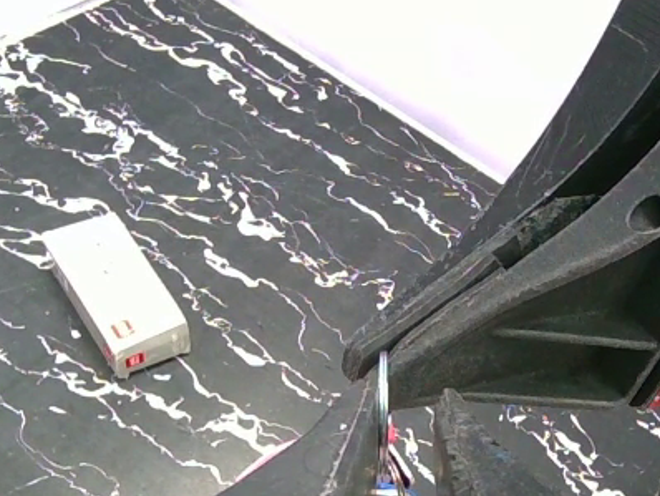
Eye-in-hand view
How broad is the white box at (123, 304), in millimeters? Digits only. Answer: 57
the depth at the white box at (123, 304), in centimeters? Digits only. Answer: 44.4
